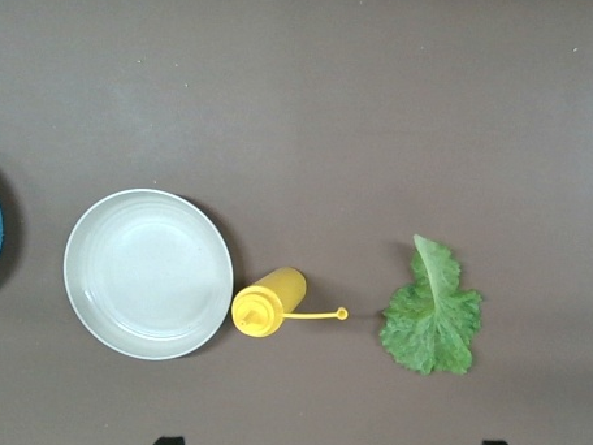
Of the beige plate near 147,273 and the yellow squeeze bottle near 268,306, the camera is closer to the yellow squeeze bottle.
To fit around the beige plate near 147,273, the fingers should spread 20cm.
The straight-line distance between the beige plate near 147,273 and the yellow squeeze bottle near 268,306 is 23cm.
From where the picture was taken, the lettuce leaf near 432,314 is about 57cm away.
